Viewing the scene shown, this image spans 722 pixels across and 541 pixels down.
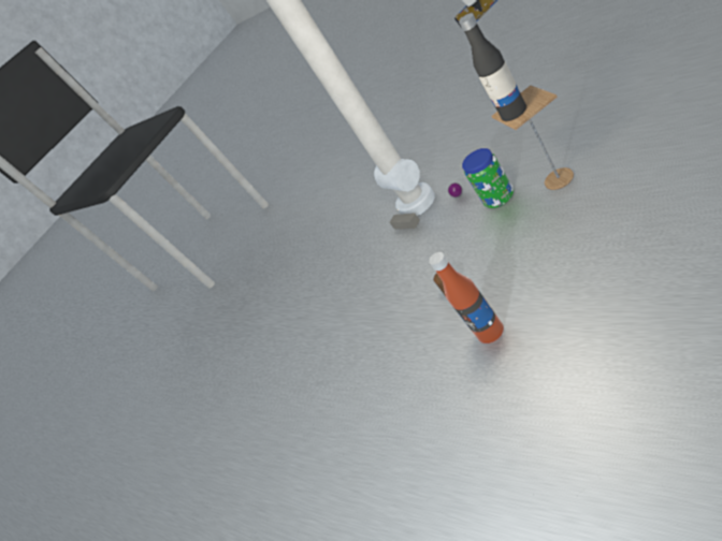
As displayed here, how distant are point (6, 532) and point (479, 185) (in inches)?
64.62

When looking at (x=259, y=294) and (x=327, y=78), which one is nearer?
(x=327, y=78)

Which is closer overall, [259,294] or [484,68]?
[484,68]

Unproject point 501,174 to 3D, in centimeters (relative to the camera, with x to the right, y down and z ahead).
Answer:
(33.6, -23.0, 139.8)

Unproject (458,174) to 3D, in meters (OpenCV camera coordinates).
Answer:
(0.273, -0.270, 1.645)

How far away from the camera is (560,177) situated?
1.371 metres

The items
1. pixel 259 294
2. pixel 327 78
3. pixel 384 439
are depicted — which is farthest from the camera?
pixel 259 294

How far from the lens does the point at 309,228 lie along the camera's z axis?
1934mm

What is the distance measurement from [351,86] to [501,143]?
46.4 cm

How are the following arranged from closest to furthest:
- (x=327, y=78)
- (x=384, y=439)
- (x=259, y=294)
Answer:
(x=384, y=439) < (x=327, y=78) < (x=259, y=294)

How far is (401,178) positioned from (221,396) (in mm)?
745

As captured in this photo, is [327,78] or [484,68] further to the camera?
[327,78]

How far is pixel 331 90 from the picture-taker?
142.4 cm

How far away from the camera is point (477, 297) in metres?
1.108

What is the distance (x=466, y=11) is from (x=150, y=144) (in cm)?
104.6

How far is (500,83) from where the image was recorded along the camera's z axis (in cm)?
118.7

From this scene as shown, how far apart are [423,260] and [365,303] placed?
18.2 centimetres

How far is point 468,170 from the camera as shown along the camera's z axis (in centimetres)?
138.4

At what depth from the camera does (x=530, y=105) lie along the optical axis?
124.1cm

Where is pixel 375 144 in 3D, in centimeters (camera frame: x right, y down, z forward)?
(3.8, -32.2, 150.7)

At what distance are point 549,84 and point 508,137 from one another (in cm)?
22.8

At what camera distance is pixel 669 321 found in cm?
97.3

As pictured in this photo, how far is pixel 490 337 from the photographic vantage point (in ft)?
3.809
